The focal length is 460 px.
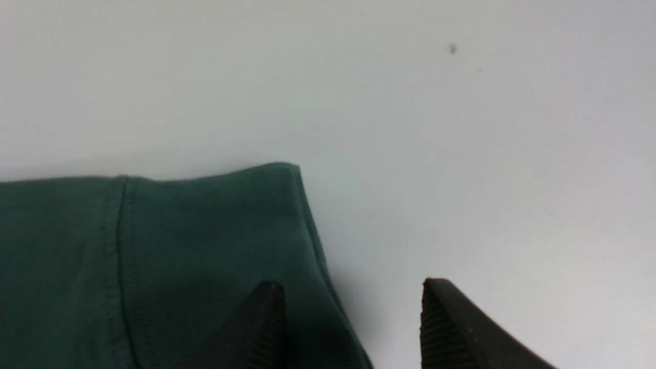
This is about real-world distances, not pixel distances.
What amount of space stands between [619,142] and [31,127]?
0.20m

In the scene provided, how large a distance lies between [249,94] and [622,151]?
0.13m

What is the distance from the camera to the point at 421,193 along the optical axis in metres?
0.15

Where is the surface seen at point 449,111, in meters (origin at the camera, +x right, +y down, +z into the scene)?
(0.039, -0.029, 0.164)

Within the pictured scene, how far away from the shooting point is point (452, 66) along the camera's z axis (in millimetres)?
170

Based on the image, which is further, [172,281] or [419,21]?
[419,21]

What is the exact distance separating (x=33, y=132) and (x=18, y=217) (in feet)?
0.12

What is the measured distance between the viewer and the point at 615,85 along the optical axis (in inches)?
6.65

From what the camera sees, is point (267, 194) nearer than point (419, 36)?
Yes

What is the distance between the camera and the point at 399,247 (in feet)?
0.49

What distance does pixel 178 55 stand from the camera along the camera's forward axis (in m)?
0.17

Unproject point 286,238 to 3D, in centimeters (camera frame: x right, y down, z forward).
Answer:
(-1.5, 1.3, 13.5)

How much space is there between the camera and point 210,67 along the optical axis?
0.547ft

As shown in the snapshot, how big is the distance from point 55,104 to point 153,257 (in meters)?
0.07

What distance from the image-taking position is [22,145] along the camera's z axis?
156 millimetres

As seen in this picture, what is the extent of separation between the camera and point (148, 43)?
0.17 metres

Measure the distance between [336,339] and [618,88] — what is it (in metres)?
0.13

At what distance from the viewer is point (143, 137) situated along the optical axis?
0.16 m

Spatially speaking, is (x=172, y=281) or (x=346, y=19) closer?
(x=172, y=281)

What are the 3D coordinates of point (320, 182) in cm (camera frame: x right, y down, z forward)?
(-0.6, -0.3, 15.5)

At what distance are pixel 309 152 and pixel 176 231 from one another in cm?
5.0
